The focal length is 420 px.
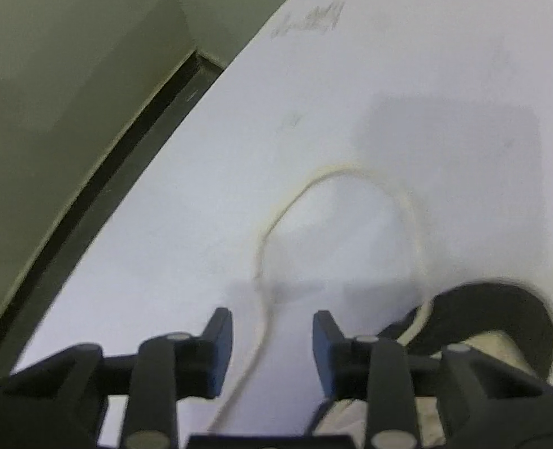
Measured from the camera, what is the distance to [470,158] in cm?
22.5

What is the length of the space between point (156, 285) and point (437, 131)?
0.597ft

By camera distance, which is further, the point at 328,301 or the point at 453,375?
the point at 328,301

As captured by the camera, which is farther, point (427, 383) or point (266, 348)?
point (266, 348)

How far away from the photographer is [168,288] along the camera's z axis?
8.74 inches

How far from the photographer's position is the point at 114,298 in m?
0.223

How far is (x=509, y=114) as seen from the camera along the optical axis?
0.230 meters

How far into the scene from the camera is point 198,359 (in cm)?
9.8

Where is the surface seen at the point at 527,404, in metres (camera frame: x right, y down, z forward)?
(0.046, 0.032, 0.061)

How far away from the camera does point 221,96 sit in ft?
0.776

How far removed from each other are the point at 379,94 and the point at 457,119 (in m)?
0.050

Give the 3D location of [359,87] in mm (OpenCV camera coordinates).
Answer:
(49, -81, 235)

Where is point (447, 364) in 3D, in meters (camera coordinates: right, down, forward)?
(0.037, 0.030, 0.082)

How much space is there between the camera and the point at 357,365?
9.5 cm

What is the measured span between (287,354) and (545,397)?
0.532ft

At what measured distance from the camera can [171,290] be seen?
222 millimetres

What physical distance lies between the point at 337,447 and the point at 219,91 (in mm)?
215

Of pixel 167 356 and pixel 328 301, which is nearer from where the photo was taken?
pixel 167 356

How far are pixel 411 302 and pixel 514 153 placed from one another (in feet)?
0.371

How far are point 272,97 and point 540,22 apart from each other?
21.3cm

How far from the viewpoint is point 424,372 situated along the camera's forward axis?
0.088 m
